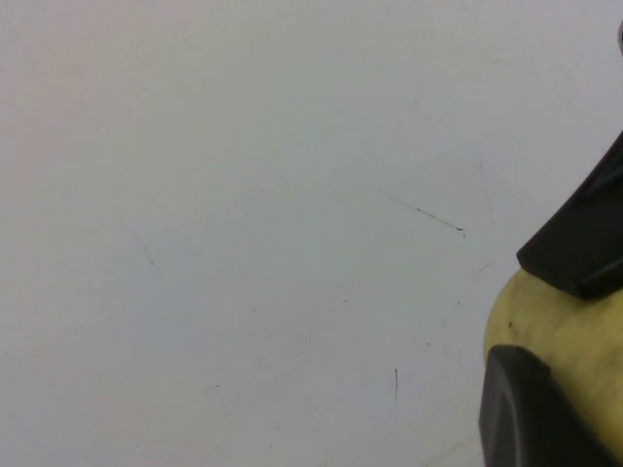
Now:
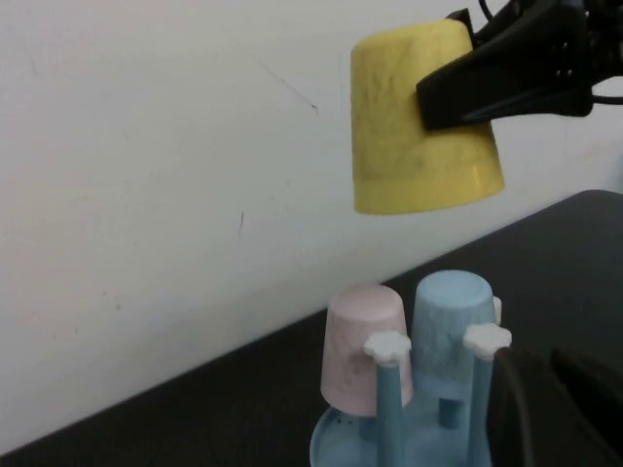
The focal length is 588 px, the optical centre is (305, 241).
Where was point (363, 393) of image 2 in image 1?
out of view
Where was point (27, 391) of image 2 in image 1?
out of view
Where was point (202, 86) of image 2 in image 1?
[321, 253]
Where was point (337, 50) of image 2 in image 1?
[465, 179]
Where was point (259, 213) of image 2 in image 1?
[409, 381]
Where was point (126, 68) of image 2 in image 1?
[237, 255]
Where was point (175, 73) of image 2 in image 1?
[290, 247]
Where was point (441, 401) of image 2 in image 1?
out of view
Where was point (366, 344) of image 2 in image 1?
out of view
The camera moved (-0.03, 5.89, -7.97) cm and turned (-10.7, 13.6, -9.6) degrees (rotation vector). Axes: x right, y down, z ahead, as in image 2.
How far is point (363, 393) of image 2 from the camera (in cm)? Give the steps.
Same point in image 1: out of view, so can't triangulate
Estimated depth ≈ 42.3 cm
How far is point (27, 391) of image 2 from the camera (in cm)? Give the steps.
Same point in image 1: out of view, so can't triangulate
Estimated depth ≈ 53.0 cm
